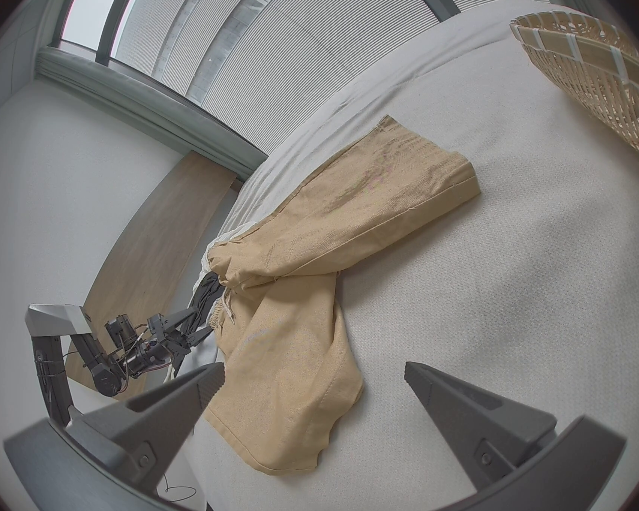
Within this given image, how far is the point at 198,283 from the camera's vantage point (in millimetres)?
563

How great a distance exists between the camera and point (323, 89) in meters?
0.903

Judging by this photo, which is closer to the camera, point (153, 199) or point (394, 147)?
point (394, 147)

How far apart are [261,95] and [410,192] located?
4.230 ft

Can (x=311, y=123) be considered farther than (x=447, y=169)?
Yes

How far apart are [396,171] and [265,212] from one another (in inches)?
15.82

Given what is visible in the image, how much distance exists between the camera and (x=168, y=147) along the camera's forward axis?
1.075 m

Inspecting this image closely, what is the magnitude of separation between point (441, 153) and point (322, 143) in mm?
354

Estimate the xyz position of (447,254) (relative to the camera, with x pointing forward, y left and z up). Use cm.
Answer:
(11.9, -8.8, 0.2)

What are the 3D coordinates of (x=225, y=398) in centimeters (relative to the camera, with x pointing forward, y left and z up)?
(14.8, 9.1, -13.8)

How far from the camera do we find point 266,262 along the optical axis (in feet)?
0.616

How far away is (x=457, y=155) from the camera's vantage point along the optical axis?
0.409 feet

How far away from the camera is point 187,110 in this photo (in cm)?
88.3

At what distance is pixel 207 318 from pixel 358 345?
0.403 meters

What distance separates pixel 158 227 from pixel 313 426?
1.160 m

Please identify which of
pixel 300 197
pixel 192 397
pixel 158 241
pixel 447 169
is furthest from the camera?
pixel 158 241

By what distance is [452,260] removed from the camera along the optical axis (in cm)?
11.5

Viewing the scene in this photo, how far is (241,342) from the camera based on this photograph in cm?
18.2

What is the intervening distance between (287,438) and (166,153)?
1.655 m

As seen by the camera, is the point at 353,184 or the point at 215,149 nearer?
the point at 353,184

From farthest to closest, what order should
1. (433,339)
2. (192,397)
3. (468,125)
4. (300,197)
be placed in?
(300,197)
(468,125)
(433,339)
(192,397)

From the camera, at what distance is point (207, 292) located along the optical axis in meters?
0.464

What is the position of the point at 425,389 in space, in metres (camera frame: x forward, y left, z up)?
(0.068, -0.047, -0.058)
